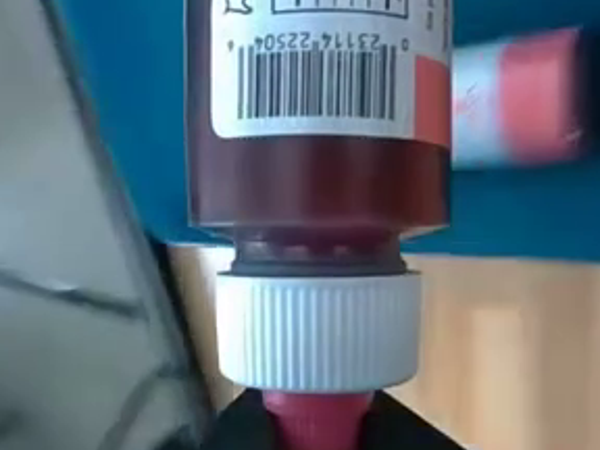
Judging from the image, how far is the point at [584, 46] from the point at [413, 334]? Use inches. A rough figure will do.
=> 5 inches
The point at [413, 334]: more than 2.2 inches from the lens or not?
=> Yep
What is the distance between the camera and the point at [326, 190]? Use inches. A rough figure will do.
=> 3 inches
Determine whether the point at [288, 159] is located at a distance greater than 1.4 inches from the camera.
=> Yep
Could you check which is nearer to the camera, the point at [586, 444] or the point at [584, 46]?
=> The point at [584, 46]
